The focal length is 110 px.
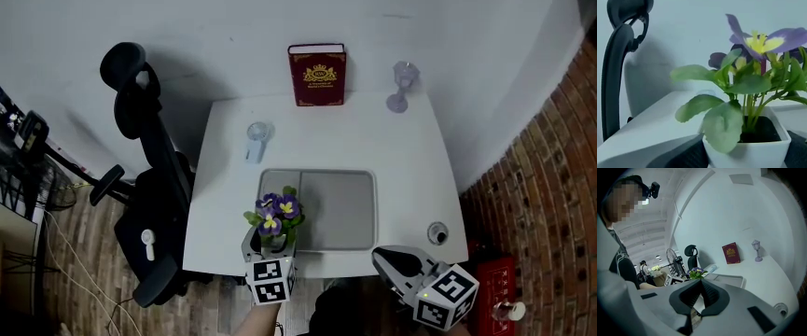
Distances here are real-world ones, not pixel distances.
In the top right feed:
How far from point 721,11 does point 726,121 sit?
1.872ft

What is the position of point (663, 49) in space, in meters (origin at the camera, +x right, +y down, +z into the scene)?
(-0.201, -0.172, 0.566)

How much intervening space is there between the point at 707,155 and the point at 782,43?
10.2 cm

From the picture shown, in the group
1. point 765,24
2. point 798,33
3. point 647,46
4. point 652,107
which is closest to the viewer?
point 798,33

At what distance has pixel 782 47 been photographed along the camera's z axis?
59mm

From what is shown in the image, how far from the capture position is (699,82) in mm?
564

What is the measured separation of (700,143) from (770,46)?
0.088 m

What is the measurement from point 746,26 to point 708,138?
55.6 centimetres

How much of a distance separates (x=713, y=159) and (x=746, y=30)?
0.553 meters

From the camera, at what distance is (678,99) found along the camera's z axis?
18.03 inches

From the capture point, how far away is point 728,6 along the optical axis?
0.468m

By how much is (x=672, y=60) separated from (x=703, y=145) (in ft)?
1.763

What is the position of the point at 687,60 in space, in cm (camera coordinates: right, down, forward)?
(-7.5, -11.4, 55.5)

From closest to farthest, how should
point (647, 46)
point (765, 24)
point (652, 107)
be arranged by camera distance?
point (652, 107) → point (765, 24) → point (647, 46)

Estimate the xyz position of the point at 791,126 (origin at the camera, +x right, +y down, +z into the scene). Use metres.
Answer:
(0.164, 0.088, 0.151)

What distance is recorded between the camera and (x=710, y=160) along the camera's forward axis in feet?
0.248

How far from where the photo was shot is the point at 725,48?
509 mm

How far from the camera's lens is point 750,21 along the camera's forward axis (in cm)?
46.0

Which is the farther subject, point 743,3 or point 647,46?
point 647,46

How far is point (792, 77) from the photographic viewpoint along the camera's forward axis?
0.058 metres

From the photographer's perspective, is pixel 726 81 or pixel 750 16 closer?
pixel 726 81

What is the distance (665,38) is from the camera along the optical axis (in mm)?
555

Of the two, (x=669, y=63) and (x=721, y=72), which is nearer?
(x=721, y=72)
